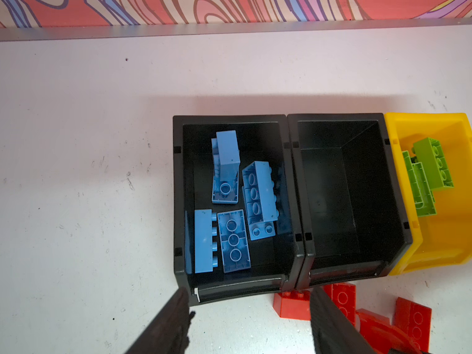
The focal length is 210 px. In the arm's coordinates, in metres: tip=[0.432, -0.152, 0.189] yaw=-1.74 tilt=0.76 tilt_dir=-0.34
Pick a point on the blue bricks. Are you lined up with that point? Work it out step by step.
Blue bricks: pixel (233, 241)
Where the gripper would land if it went straight down: (227, 267)
Error right in the picture ≈ 0.006 m
Error up in the picture ≈ 0.028 m
Picture right, in the arm's axes = (cos(yaw), sin(yaw)) = (cos(-1.74), sin(-1.74)) = (-0.168, -0.986)
Picture up, in the arm's axes = (-sin(yaw), cos(yaw)) = (0.986, -0.168)
Move = error right × picture right + error up × picture up = 0.006 × (-0.168, -0.986) + 0.028 × (0.986, -0.168) = (0.027, -0.011) m
Goal = tip + move = (0.432, -0.152) + (0.027, -0.011) = (0.459, -0.163) m
Distance to move = √(0.027² + (-0.011)²) = 0.029 m
Lined up (within 0.02 m)? 0.029 ≥ 0.02, so no
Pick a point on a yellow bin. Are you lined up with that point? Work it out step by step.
Yellow bin: pixel (465, 231)
Where the gripper would land if it went straight down: (227, 267)
Error right in the picture ≈ 0.311 m
Error up in the picture ≈ 0.039 m
Picture right, in the arm's axes = (cos(yaw), sin(yaw)) = (cos(-1.74), sin(-1.74)) = (-0.168, -0.986)
Picture up, in the arm's axes = (-sin(yaw), cos(yaw)) = (0.986, -0.168)
Move = error right × picture right + error up × picture up = 0.311 × (-0.168, -0.986) + 0.039 × (0.986, -0.168) = (-0.014, -0.313) m
Goal = tip + move = (0.432, -0.152) + (-0.014, -0.313) = (0.418, -0.465) m
Distance to move = √((-0.014)² + (-0.313)²) = 0.313 m
Lined up (within 0.02 m)? 0.313 ≥ 0.02, so no
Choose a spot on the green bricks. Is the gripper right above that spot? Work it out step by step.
Green bricks: pixel (430, 165)
Where the gripper would land if it went straight down: (227, 267)
Error right in the picture ≈ 0.259 m
Error up in the picture ≈ 0.118 m
Picture right, in the arm's axes = (cos(yaw), sin(yaw)) = (cos(-1.74), sin(-1.74)) = (-0.168, -0.986)
Picture up, in the arm's axes = (-sin(yaw), cos(yaw)) = (0.986, -0.168)
Move = error right × picture right + error up × picture up = 0.259 × (-0.168, -0.986) + 0.118 × (0.986, -0.168) = (0.073, -0.275) m
Goal = tip + move = (0.432, -0.152) + (0.073, -0.275) = (0.505, -0.427) m
Distance to move = √(0.073² + (-0.275)²) = 0.285 m
Lined up (within 0.02 m)? 0.285 ≥ 0.02, so no
